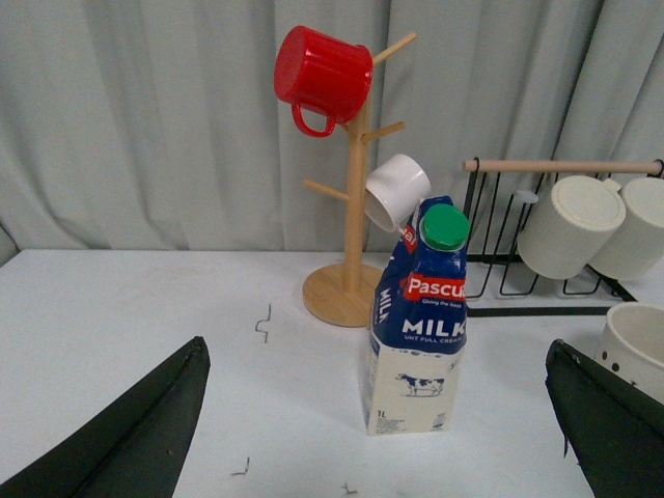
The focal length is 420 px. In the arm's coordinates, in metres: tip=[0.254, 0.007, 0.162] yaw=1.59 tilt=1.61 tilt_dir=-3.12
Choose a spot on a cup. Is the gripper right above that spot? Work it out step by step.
Cup: at (324, 73)
Going straight down, the gripper lands: below the image
Error right in the image ≈ -0.017 m
Error up in the image ≈ 0.305 m
Image right, in the arm's axes = (cos(yaw), sin(yaw)) = (cos(1.59), sin(1.59)) = (-0.019, 1.000)
Image up, in the arm's axes = (-sin(yaw), cos(yaw)) = (-1.000, -0.019)
Move = error right · image right + error up · image up = -0.017 · (-0.019, 1.000) + 0.305 · (-1.000, -0.019) = (-0.305, -0.023) m
New position = tip + move = (0.254, 0.007) + (-0.305, -0.023) = (-0.051, -0.016) m
Length of the move = √((-0.305)² + (-0.023)²) = 0.306 m
Lined up (within 0.02 m)? 0.306 ≥ 0.02, so no
